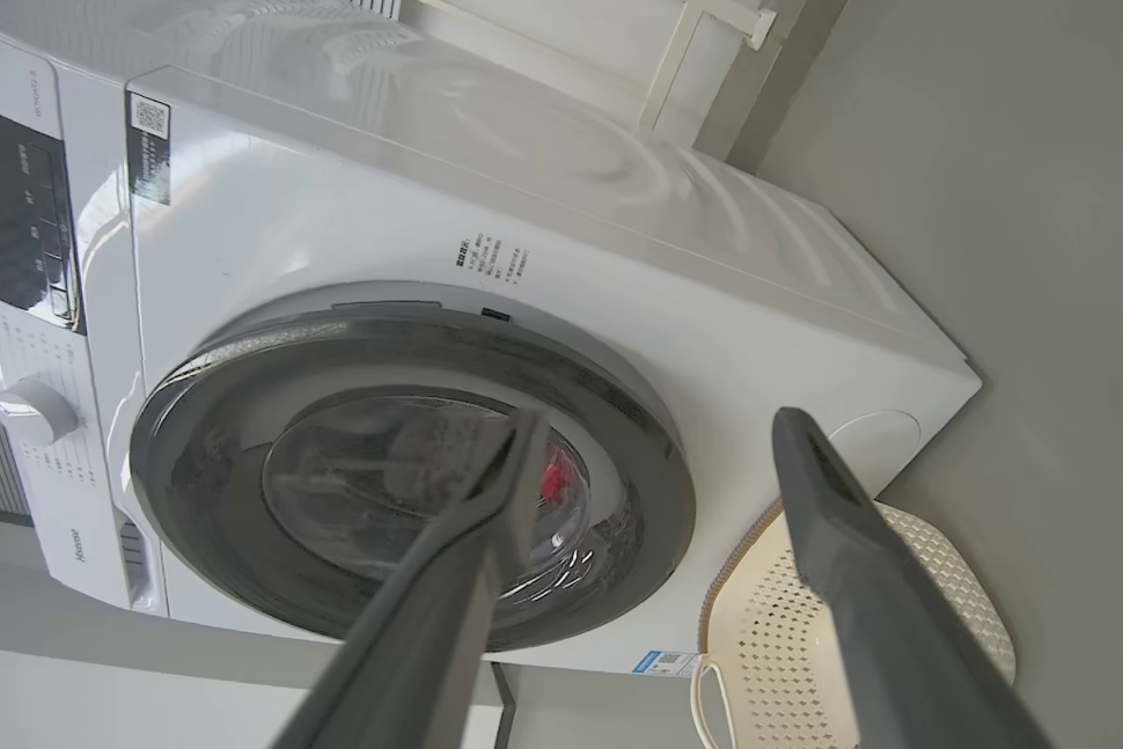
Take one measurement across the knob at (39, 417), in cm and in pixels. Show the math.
Physical size ≈ 5.5 cm
Opposite edges: (16, 379), (54, 442)
Apparent size = sqrt((54 - 16)^2 + (442 - 379)^2) = 74 px
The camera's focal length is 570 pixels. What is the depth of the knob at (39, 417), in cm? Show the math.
Depth = focal length * physical size / apparent size = 570 * 5.5 / 74 = 42.4 cm
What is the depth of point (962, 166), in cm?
65.9
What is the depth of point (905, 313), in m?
0.60
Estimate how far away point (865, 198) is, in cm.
82.2
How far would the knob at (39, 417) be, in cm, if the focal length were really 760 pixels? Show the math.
Depth = focal length * physical size / apparent size = 760 * 5.5 / 74 = 56.5 cm
